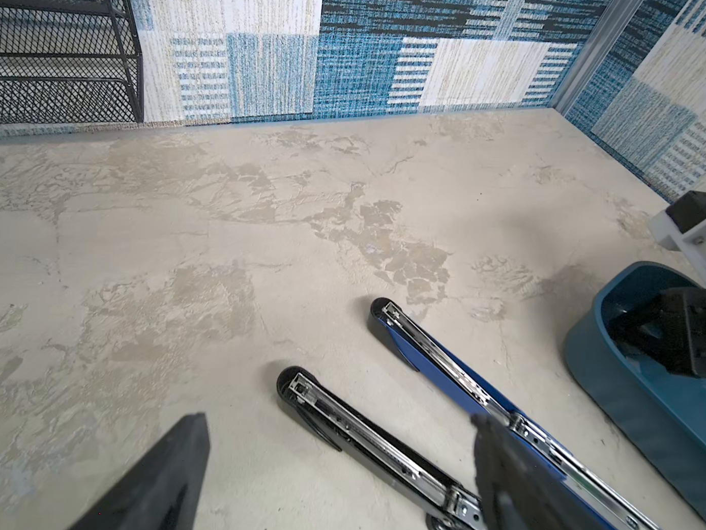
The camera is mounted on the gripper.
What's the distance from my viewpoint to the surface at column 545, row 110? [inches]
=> Maybe 27.9 inches.
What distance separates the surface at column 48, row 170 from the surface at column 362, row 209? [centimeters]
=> Roughly 36.3 centimeters in a straight line.
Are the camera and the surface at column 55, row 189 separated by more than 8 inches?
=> yes
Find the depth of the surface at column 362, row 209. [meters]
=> It's about 0.428 meters away.
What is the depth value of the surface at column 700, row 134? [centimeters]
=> Depth: 57.7 centimeters.
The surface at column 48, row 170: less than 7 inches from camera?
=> no
